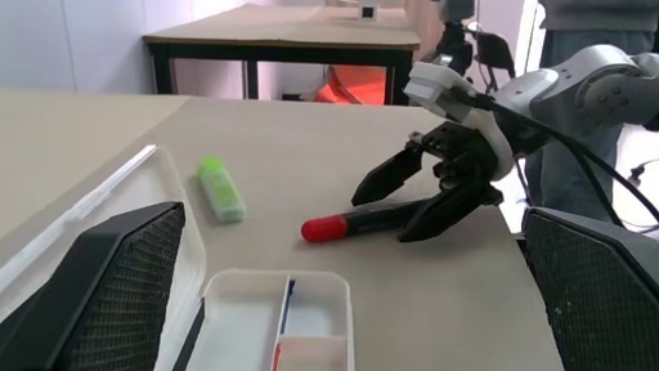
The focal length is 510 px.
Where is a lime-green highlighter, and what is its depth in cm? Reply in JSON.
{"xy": [213, 175], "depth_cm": 44.4}
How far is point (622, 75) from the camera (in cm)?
36.0
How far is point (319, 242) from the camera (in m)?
0.377
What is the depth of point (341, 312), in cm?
29.3
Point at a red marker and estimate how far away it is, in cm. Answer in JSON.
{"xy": [376, 220], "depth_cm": 38.5}
